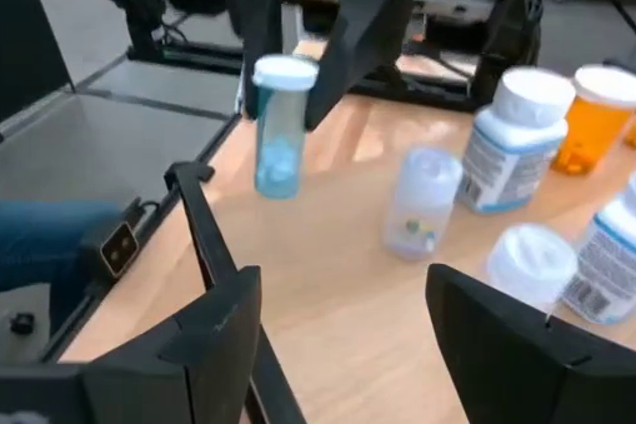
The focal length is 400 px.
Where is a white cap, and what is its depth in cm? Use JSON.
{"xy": [286, 73], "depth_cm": 16.2}
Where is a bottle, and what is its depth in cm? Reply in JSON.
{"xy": [520, 128], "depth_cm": 22.4}
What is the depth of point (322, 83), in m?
0.169
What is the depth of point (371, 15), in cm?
17.3
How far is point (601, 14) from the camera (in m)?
3.317
